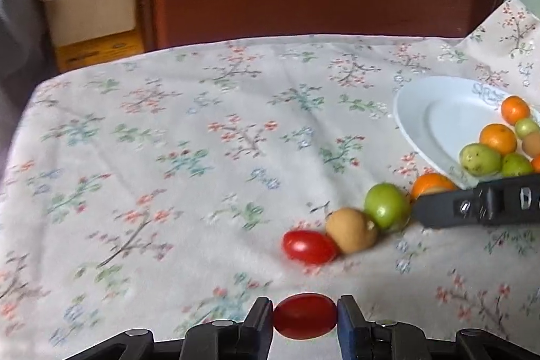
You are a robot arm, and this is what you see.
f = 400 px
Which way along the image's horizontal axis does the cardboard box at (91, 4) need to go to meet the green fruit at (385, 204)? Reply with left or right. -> right
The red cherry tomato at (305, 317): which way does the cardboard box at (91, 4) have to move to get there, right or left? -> right
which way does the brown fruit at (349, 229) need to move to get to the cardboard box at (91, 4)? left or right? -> left
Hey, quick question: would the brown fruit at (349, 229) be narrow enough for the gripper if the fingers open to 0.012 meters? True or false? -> false
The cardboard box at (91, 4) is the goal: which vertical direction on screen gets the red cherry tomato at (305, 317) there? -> up
